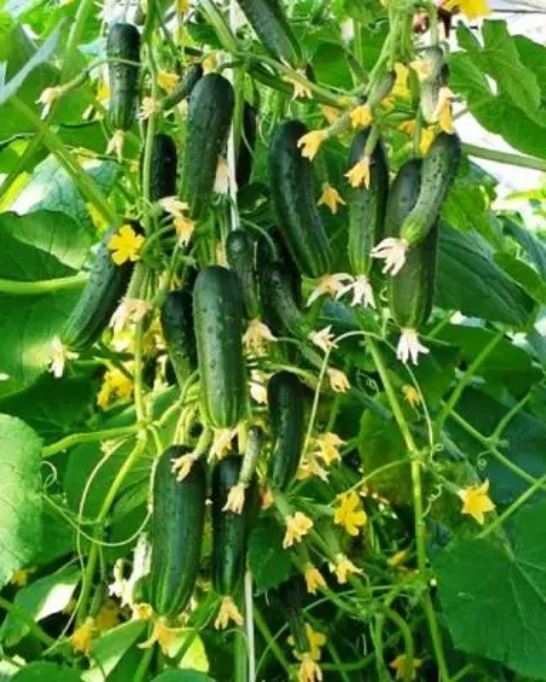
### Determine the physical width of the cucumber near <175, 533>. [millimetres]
32 mm

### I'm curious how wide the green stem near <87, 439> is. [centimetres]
0.6 cm

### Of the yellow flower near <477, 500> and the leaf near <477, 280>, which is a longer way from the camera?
The leaf

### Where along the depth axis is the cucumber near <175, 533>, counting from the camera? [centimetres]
133.3 cm

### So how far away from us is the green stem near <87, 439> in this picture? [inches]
58.9 in

